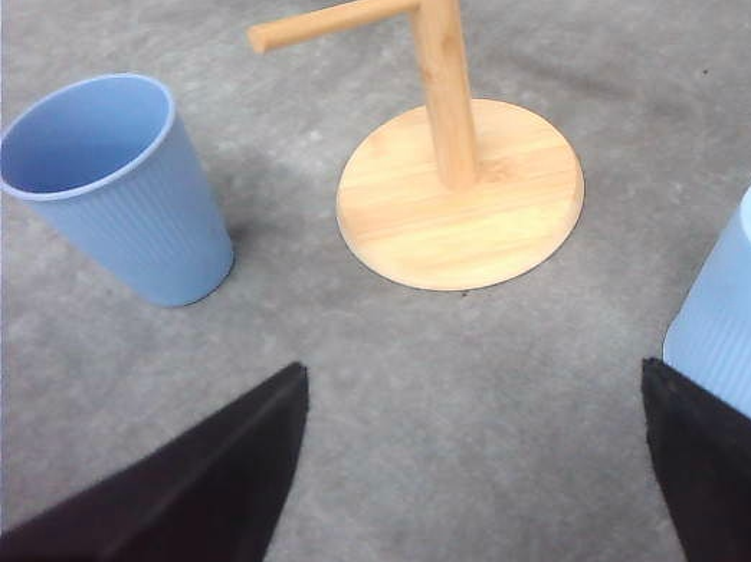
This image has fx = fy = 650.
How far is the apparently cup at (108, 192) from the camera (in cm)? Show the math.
Actual size ≈ 11.8 cm
Endpoints: (64, 88), (155, 302)
Size in pixels = √((155 − 64)² + (302 − 88)²) = 233 px
Distance = focal length × actual size / size in pixels = 650 × 11.8 / 233 = 32.9 cm
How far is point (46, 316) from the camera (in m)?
0.37
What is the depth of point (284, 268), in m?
0.38
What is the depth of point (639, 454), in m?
0.29
